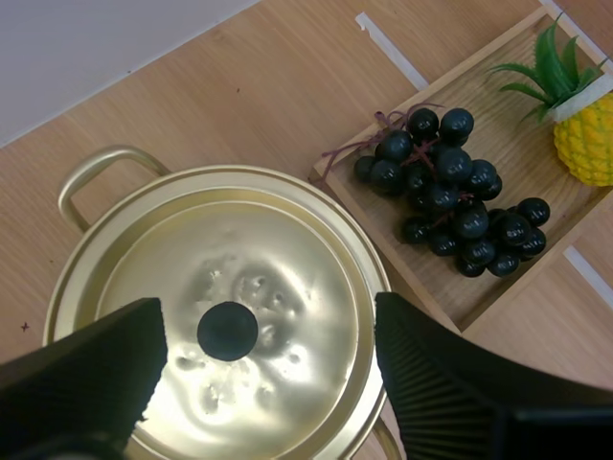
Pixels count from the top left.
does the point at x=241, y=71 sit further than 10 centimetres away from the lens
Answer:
yes
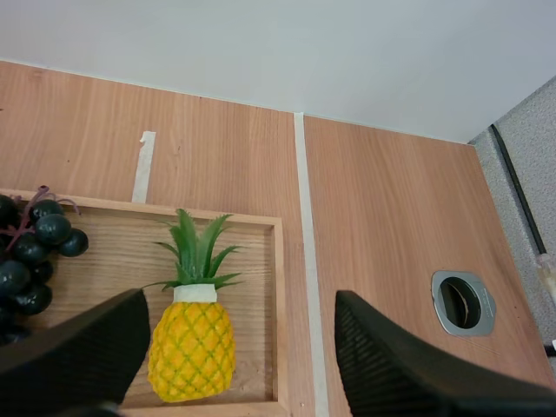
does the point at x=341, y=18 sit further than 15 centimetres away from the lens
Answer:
yes
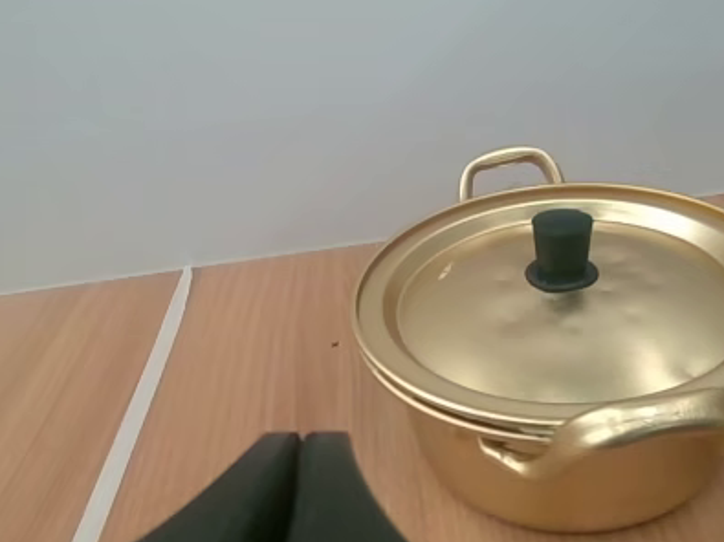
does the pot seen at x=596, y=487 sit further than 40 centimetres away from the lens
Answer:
no
